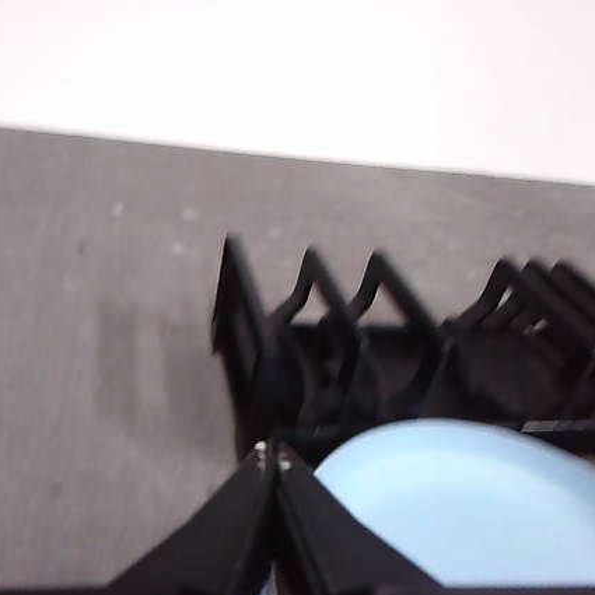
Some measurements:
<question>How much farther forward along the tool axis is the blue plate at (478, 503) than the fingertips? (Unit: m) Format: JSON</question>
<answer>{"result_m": 0.176}</answer>
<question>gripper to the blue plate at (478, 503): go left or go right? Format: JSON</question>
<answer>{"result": "right"}</answer>
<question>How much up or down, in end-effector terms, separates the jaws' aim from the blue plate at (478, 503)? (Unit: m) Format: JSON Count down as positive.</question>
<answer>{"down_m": 0.133}</answer>
